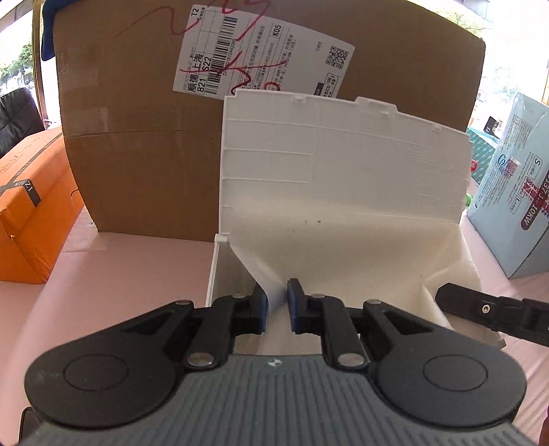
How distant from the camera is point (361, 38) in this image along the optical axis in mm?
153

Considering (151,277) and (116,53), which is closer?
(116,53)

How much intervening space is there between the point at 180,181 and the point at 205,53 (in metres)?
0.127

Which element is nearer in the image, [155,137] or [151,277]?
[155,137]

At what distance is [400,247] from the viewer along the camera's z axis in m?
0.185

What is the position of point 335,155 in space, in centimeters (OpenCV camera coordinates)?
(4.2, -4.7, 17.0)

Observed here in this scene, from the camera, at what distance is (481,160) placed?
0.538 m

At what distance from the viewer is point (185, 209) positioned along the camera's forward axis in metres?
0.269

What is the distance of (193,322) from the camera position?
0.087 meters

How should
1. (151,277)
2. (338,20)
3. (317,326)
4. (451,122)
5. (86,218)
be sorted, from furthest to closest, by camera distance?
(86,218), (151,277), (451,122), (338,20), (317,326)

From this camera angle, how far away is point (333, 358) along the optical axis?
6.1 centimetres

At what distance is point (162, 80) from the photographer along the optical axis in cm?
17.4

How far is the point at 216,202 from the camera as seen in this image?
0.261 m

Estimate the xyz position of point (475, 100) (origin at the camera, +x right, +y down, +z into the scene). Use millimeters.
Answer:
(198, -122, 173)

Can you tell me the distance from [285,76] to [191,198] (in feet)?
0.500

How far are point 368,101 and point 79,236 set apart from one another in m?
0.378

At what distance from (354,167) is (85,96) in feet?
0.818

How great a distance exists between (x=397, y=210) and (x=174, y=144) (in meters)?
0.199

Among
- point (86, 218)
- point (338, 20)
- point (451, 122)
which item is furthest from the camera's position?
point (86, 218)

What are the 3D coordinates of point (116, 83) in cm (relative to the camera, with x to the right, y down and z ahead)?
(-14.0, -12.4, 17.0)

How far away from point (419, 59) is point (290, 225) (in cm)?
17.9

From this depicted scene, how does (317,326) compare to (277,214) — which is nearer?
(317,326)

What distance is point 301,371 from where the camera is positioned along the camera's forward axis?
57 mm
